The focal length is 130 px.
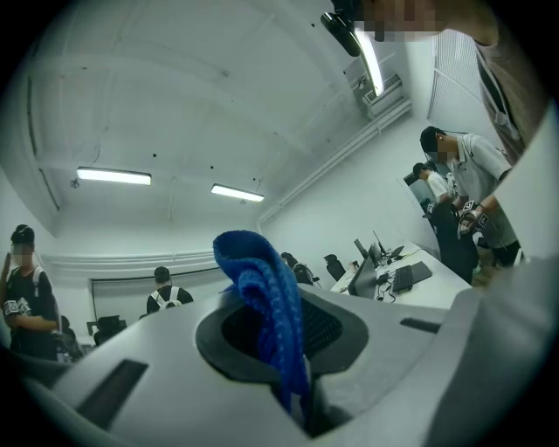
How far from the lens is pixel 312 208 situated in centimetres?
328.0

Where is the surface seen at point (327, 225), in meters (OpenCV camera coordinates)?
(1.165, 0.105, 3.045)

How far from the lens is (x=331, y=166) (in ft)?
8.853

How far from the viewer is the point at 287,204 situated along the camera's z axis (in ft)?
12.270

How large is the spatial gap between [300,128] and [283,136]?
1.204 feet

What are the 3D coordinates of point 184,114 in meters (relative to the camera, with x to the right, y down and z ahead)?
(-1.341, -1.531, 1.340)

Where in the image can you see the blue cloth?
(265,300)

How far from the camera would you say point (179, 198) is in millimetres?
2584

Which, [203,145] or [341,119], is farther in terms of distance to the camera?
[341,119]

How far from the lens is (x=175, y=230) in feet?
8.381

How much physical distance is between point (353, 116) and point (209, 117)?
9.544 feet

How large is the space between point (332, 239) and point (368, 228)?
0.841 metres

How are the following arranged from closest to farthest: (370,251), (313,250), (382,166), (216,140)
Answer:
(370,251) < (216,140) < (382,166) < (313,250)

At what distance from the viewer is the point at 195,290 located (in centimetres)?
270.6

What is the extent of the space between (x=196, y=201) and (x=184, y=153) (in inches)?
52.30

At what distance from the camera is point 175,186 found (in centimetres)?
224.6

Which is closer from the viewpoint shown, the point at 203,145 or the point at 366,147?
the point at 203,145

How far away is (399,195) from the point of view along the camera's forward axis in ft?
6.765
